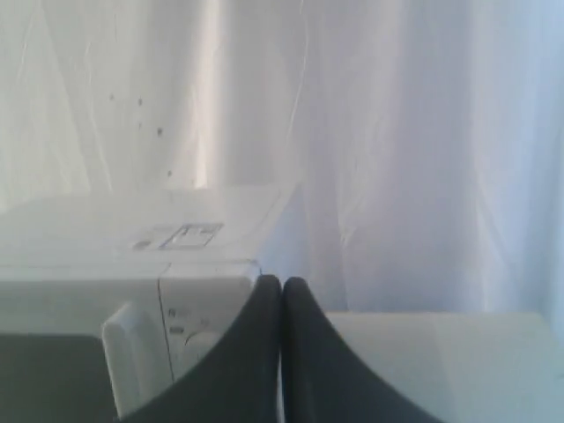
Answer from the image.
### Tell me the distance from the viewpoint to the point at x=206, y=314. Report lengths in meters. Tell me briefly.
Around 0.347m.

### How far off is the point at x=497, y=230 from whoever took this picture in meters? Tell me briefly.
About 0.608m.

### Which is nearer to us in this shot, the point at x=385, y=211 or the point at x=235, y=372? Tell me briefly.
The point at x=235, y=372, I think.

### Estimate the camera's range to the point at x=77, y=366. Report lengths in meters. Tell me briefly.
Roughly 0.415m.

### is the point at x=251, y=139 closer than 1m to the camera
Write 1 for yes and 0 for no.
1

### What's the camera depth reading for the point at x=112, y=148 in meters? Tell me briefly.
It's 0.700m away.

